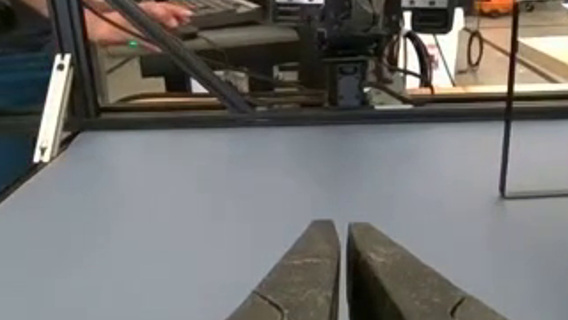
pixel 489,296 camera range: 397 mm
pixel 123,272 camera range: 445 mm
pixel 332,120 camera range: 748 mm
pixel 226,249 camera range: 472 mm
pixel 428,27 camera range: 608 mm
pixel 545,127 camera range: 702 mm
